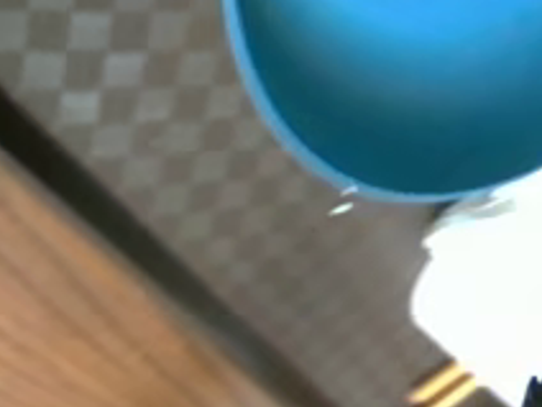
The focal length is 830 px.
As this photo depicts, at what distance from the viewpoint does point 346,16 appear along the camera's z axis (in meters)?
0.271

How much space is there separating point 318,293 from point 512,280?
0.078m

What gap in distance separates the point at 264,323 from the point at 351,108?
118 millimetres

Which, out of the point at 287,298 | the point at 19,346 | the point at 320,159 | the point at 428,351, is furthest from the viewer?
the point at 428,351

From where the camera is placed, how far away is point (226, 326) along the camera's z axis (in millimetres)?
336

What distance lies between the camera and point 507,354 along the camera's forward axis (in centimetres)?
35.6

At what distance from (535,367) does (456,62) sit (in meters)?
0.129

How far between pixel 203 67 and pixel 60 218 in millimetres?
68

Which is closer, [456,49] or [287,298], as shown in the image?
[456,49]

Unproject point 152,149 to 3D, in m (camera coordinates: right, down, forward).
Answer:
(-0.039, -0.018, 0.270)

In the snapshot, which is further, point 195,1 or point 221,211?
point 221,211

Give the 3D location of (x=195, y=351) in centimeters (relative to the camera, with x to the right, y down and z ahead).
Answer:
(-3.2, 5.9, 34.1)

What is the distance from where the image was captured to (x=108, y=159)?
0.264 metres

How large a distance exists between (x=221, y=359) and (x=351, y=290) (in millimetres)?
63

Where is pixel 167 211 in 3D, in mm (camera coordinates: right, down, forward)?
(-37, 2, 289)

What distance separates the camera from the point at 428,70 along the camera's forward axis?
289 mm

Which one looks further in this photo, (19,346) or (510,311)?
(510,311)

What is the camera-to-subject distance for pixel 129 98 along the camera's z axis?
254mm

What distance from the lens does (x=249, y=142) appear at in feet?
0.946

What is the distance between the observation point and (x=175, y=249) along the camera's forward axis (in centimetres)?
30.1

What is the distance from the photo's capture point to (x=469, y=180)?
277 mm

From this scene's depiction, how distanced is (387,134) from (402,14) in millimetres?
43

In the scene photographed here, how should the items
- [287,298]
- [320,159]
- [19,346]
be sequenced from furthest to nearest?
1. [287,298]
2. [19,346]
3. [320,159]
